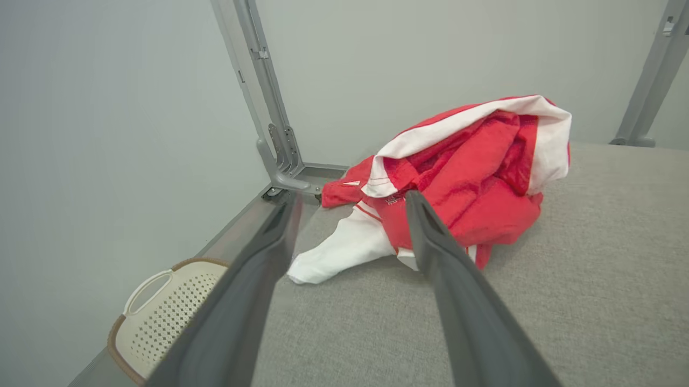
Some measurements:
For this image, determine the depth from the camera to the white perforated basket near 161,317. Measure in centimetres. Around 54.8 centimetres.
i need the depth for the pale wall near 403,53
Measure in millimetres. The depth is 679 millimetres.
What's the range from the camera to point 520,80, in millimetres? Around 616 millimetres.
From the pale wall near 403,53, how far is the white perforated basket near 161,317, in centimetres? Approximately 84.6 centimetres.
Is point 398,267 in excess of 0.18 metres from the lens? yep
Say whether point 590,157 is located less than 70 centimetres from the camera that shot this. yep
